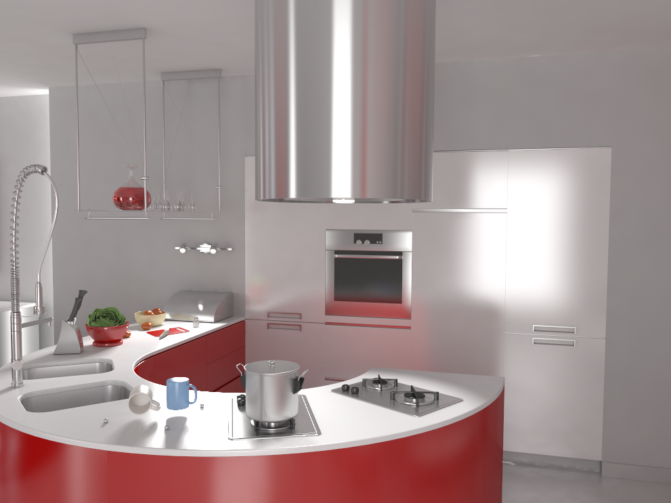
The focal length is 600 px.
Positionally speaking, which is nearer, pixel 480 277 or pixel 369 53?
pixel 369 53

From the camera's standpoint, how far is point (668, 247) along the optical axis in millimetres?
3590

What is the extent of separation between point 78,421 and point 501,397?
166 cm

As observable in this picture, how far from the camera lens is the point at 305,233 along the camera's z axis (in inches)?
165

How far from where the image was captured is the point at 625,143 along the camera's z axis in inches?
143

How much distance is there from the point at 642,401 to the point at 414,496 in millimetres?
2289

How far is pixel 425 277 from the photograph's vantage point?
398 cm

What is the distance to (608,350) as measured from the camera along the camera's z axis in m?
3.70

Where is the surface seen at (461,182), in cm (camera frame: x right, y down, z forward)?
(81, -45, 388)

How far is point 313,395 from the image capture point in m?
2.41

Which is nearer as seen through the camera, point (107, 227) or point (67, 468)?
point (67, 468)

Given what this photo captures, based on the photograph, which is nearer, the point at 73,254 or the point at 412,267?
the point at 412,267

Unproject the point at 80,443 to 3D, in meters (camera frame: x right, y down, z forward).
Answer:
(-0.81, 0.61, 1.89)

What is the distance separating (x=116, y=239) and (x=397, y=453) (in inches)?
130

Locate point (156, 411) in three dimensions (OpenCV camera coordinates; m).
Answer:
(-0.66, 0.58, 2.19)

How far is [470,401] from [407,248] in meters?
1.77

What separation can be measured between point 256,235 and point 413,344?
1337 mm

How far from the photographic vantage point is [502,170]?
3.81 meters

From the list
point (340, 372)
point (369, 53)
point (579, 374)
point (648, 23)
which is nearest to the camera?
point (369, 53)

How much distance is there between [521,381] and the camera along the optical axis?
3.85m

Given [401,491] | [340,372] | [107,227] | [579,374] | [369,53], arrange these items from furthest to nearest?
[107,227], [340,372], [579,374], [401,491], [369,53]

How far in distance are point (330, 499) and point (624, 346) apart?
8.32 feet

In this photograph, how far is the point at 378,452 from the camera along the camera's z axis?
1951mm
